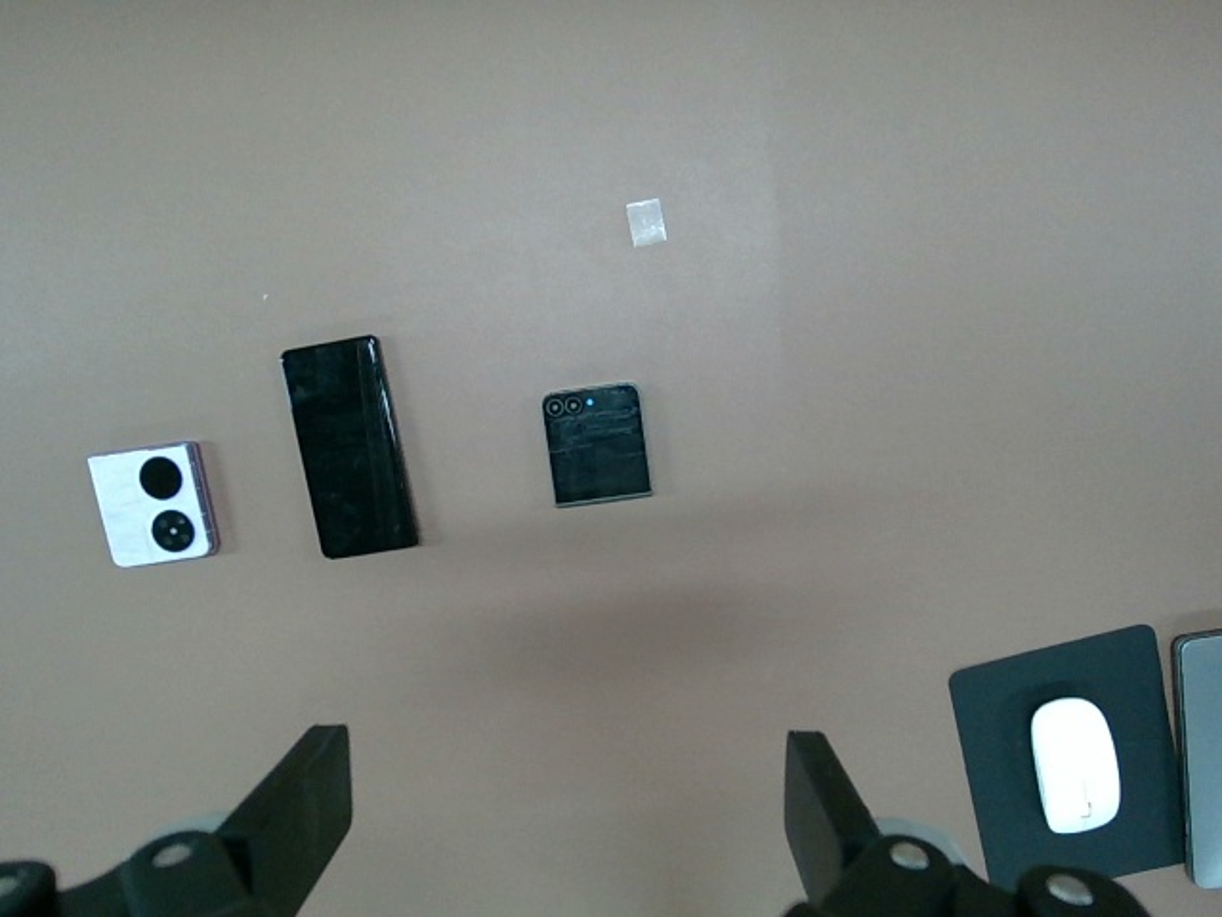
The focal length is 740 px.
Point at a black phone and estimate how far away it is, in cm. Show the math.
Pixel: (337, 377)
Edges: (328, 342), (372, 553)
Span in pixels = √((372 − 328)² + (553 − 342)²) = 216 px
Physical span ≈ 15.7 cm
Distance = focal length × physical span / span in pixels = 740 × 15.7 / 216 = 53.8 cm
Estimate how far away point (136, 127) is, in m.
0.511
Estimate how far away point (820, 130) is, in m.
0.511
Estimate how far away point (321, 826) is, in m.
0.136
